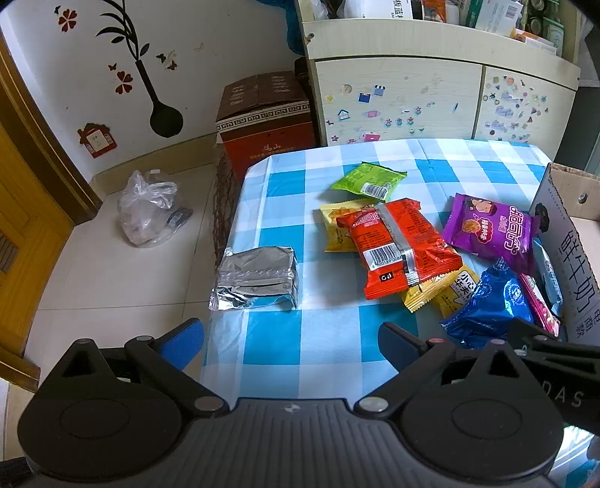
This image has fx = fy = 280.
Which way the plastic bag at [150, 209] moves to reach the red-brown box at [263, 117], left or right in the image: right.
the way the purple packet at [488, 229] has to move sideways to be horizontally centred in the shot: left.
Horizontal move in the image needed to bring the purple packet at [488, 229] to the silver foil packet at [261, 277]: left.
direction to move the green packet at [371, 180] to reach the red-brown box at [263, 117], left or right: left
